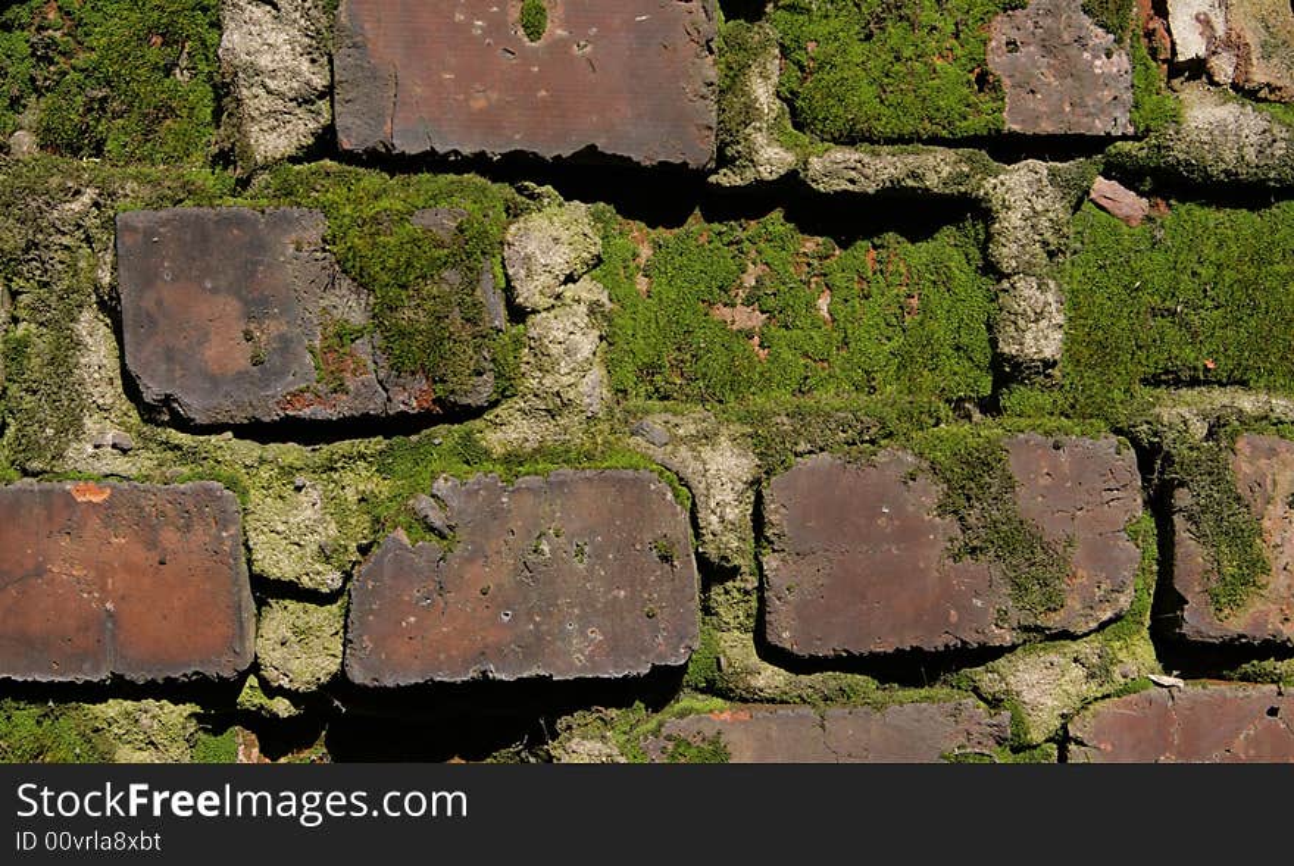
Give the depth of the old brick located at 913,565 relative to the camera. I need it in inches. 20.8 inches
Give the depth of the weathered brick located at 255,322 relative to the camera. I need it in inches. 19.7 inches
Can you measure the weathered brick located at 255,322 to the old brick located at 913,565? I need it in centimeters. 20.6 centimeters
